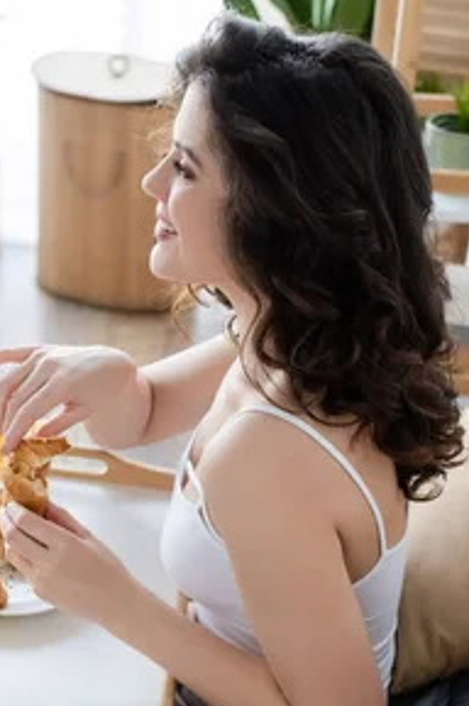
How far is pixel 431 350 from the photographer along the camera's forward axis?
4.60 feet

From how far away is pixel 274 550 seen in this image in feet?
4.14

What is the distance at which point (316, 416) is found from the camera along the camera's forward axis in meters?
1.32

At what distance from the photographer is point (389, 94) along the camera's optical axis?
133cm

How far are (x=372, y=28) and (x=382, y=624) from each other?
1.75 metres

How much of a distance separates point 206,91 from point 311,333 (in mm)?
240

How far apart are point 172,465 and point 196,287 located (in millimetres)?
1160

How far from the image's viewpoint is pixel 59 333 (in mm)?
3230

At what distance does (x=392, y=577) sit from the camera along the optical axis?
1383mm

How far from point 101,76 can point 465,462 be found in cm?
205

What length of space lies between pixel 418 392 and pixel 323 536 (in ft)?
0.56

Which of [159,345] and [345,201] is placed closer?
[345,201]

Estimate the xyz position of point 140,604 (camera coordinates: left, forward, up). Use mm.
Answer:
(85, 1323, -229)

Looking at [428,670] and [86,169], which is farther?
[86,169]

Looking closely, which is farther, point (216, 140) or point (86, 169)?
point (86, 169)

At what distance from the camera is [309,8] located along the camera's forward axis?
308cm

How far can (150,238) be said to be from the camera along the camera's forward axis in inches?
129

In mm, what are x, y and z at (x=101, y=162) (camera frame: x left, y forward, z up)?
(290, 3224, 412)

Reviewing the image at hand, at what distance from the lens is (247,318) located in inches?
56.5

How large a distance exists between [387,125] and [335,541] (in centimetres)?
37

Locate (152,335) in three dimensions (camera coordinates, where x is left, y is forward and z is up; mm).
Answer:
(181, 3259, 38)
